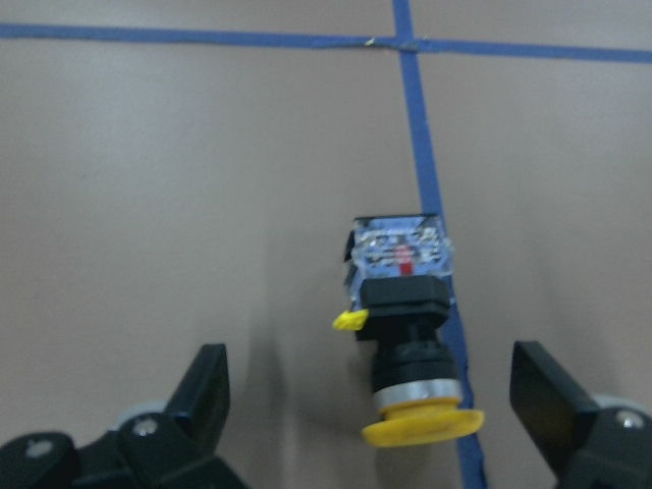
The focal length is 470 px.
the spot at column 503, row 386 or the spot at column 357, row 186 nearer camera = spot at column 503, row 386
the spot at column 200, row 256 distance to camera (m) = 0.189
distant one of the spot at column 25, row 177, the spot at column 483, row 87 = spot at column 483, row 87
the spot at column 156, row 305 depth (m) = 0.178
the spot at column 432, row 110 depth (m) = 0.243
